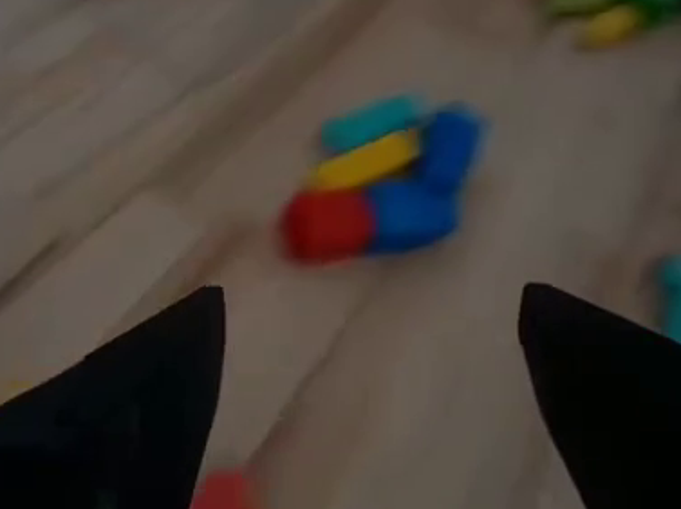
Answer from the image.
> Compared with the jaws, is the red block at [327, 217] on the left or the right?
left
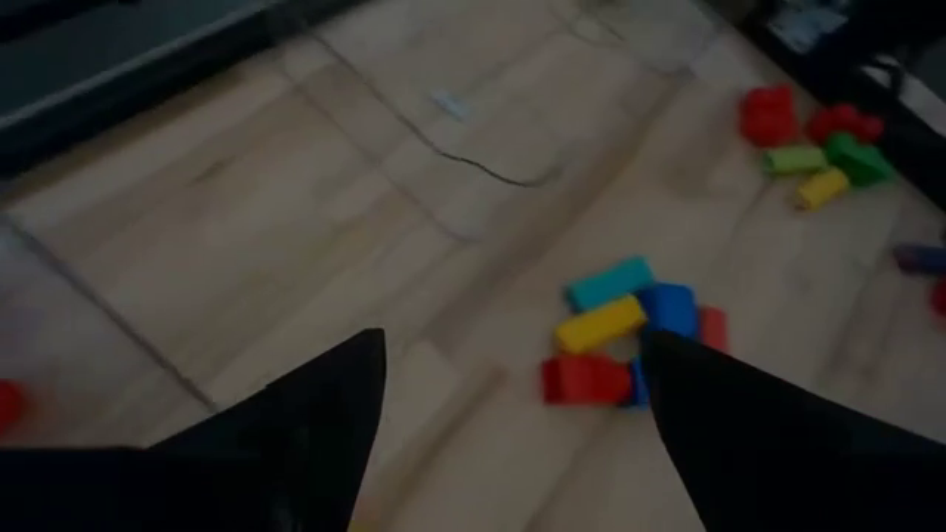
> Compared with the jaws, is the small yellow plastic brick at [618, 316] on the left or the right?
right
